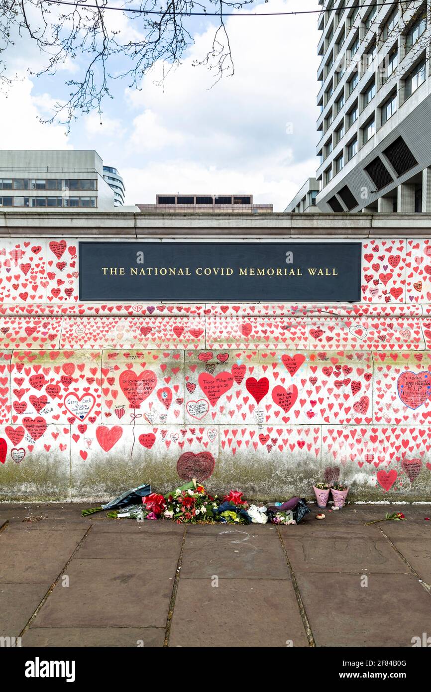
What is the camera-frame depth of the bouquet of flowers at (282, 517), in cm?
523.4
